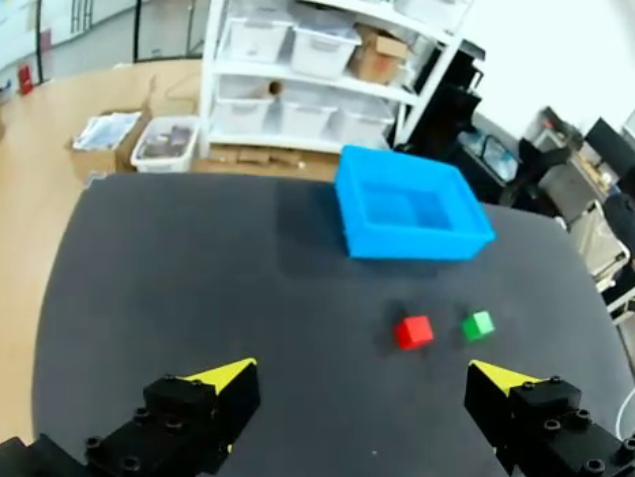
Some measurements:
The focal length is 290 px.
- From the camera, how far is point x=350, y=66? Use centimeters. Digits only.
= 132.0
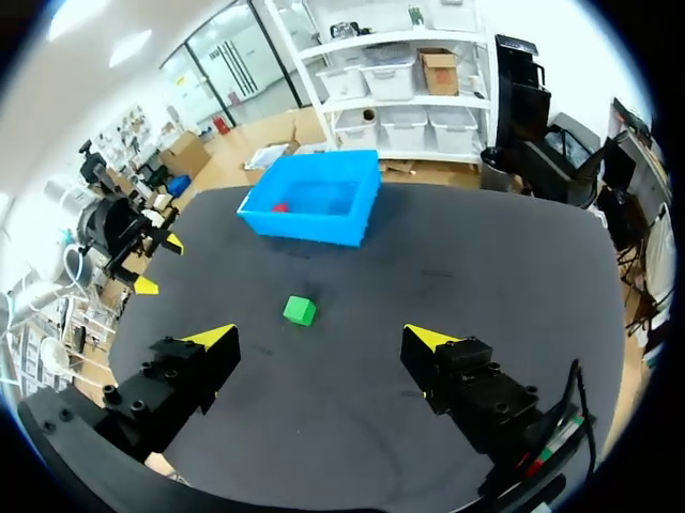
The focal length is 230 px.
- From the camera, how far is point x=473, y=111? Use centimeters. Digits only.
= 106.6
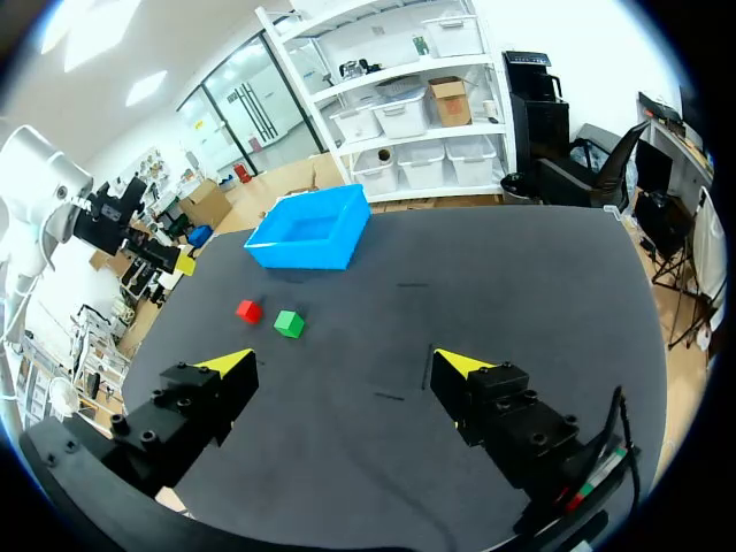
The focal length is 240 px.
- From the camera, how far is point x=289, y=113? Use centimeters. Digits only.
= 300.4
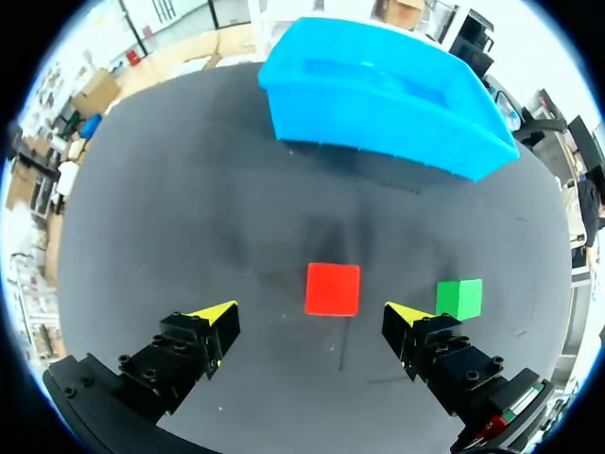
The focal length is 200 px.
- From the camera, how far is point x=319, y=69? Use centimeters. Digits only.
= 18.5
